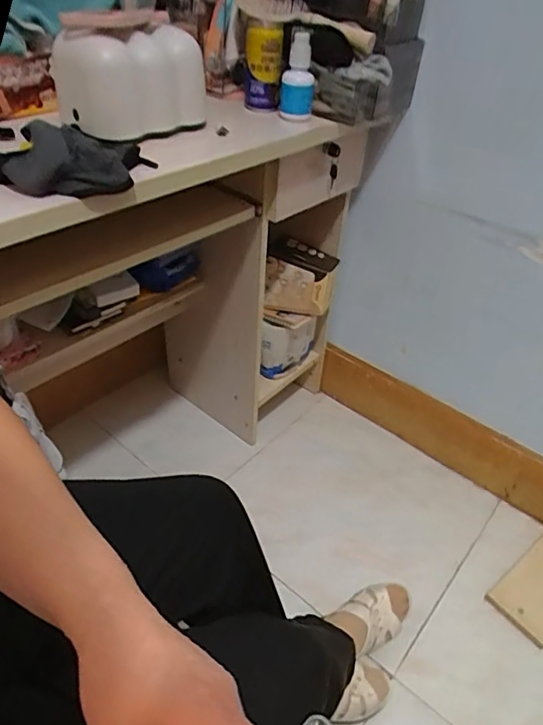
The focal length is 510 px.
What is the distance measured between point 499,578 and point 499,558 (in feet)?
0.142

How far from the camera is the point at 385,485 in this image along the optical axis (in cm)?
118.7

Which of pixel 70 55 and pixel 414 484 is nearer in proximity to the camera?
pixel 70 55

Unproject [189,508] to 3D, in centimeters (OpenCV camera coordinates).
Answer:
(-9.8, 17.3, 60.7)

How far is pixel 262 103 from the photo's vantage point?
84.0cm

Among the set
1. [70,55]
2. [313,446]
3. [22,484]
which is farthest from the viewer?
[313,446]

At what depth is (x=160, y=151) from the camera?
0.643 meters

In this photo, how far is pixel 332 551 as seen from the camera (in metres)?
1.070

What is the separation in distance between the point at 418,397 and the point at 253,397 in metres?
0.386

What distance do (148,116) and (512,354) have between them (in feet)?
2.754

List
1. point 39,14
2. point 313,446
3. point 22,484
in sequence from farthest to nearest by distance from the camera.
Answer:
point 313,446 → point 39,14 → point 22,484

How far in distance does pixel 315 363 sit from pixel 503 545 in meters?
0.592

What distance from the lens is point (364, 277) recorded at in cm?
124.2

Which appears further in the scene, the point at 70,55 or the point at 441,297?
the point at 441,297

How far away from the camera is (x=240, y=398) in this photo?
3.940 feet

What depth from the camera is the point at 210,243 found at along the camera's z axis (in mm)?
997

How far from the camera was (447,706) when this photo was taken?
85.6 cm

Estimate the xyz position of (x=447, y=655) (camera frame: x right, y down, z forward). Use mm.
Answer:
(318, 530, 920)

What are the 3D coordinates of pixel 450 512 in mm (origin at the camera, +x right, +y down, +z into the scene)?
(399, 335, 1140)

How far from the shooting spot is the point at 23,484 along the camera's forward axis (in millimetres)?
321

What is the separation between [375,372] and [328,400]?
182 mm

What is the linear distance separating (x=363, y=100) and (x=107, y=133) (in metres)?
0.412
